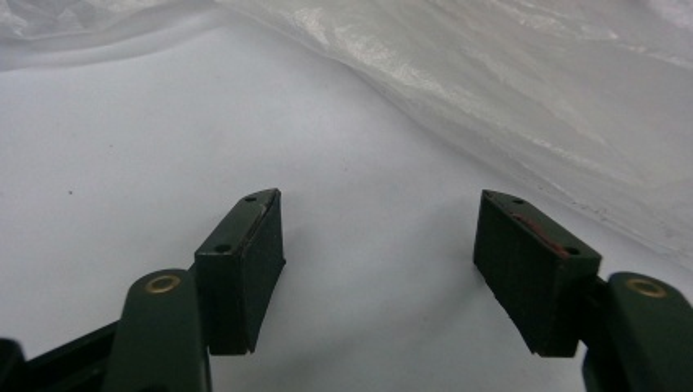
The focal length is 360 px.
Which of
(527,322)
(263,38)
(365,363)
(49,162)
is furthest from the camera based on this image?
(263,38)

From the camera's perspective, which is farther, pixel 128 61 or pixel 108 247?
pixel 128 61

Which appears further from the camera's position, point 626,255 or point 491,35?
point 491,35

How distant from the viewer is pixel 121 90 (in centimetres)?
13.1

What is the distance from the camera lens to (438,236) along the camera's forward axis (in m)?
0.111

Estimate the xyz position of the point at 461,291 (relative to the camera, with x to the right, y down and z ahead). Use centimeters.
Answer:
(3.4, 2.8, 10.4)

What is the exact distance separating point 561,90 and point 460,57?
4.1cm

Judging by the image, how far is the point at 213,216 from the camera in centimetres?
11.2

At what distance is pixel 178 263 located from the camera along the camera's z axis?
0.348 feet

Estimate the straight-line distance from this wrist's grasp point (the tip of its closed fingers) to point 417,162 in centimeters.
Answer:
2.5

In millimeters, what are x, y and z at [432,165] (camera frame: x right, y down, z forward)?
(29, -10, 121)

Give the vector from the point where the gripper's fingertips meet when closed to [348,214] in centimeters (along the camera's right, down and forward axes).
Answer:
(-0.9, -0.2, 0.0)

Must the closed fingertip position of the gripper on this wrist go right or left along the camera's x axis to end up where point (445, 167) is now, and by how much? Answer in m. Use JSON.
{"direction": "right", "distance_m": 0.024}

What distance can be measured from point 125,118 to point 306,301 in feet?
0.303

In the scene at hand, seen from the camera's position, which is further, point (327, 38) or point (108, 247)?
point (327, 38)

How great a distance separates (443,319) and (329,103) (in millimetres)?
83

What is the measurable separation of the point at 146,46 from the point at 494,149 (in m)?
0.139

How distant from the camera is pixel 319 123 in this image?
5.00 inches

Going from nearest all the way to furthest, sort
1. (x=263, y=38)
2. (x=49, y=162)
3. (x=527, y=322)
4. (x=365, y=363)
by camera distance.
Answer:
(x=527, y=322), (x=365, y=363), (x=49, y=162), (x=263, y=38)

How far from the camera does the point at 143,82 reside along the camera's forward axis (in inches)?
5.21

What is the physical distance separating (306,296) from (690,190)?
133 mm

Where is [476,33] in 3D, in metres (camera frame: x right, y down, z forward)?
(0.054, -0.068, 0.147)

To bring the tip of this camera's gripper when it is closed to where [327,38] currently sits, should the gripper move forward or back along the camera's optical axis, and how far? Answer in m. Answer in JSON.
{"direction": "forward", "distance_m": 0.030}

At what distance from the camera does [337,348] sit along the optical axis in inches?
3.82

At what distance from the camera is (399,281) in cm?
10.5

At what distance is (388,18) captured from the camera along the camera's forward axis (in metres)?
0.149
